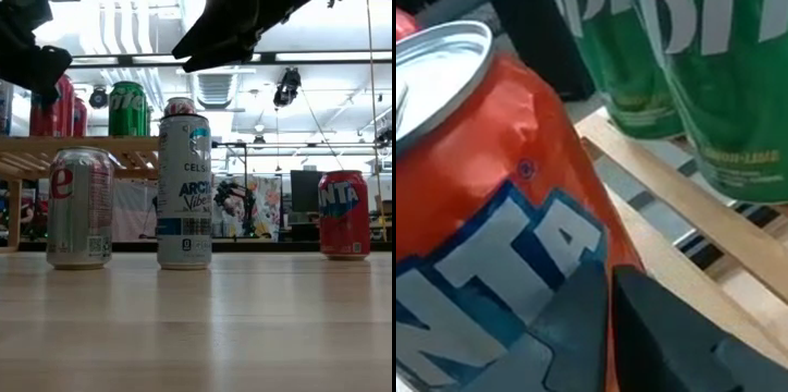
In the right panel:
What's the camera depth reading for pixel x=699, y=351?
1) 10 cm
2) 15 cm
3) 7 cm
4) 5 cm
3) 7 cm
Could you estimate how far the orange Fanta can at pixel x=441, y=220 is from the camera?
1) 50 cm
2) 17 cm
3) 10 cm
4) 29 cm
3) 10 cm
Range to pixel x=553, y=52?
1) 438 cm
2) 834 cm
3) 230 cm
3) 230 cm
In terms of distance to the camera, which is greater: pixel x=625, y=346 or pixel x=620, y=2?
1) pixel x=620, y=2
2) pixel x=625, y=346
1) pixel x=620, y=2
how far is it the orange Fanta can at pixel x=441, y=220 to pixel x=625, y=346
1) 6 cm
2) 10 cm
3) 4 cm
3) 4 cm
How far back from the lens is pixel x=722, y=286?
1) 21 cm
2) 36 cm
1) 21 cm
